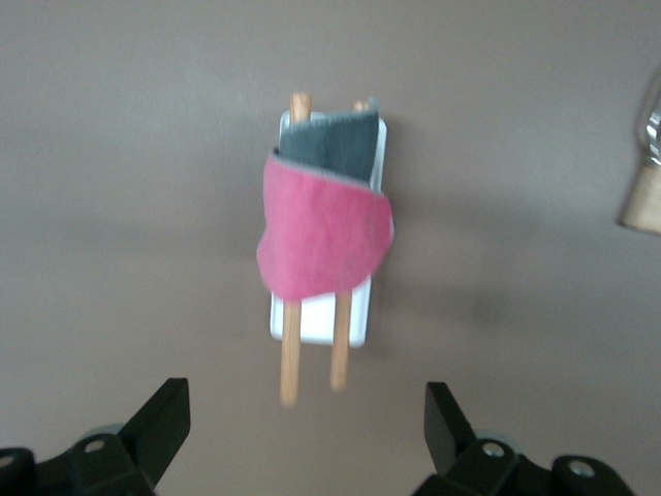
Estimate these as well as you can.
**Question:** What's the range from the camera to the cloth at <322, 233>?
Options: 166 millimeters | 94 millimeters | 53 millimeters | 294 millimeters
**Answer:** 294 millimeters

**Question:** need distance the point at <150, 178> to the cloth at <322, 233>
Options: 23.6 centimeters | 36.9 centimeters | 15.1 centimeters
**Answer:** 23.6 centimeters

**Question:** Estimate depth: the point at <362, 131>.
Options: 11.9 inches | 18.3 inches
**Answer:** 11.9 inches

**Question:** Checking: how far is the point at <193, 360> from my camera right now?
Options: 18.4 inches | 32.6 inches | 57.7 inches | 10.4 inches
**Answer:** 18.4 inches

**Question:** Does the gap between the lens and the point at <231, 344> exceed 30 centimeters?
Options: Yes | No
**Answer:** Yes

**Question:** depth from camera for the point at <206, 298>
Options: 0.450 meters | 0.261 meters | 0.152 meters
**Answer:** 0.450 meters

